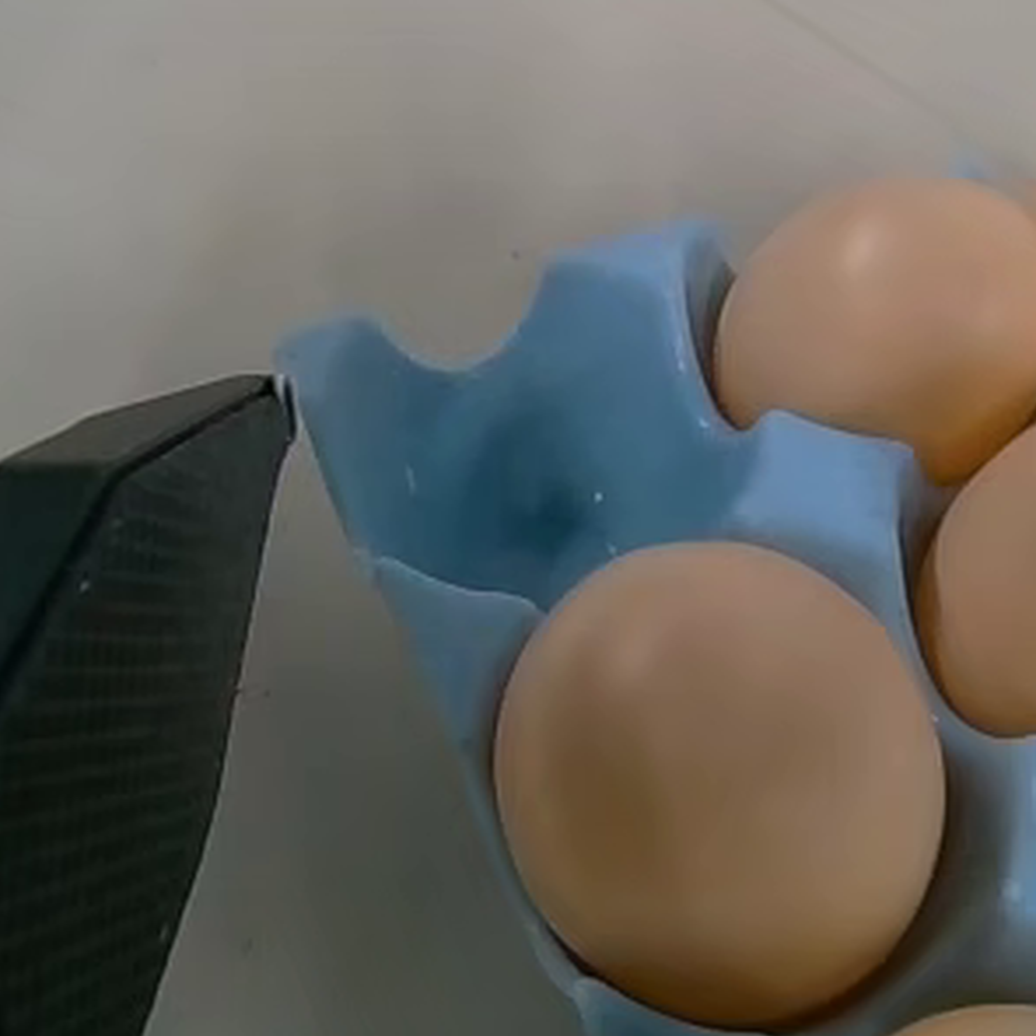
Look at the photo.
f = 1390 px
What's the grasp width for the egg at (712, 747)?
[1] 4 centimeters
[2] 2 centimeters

[1]

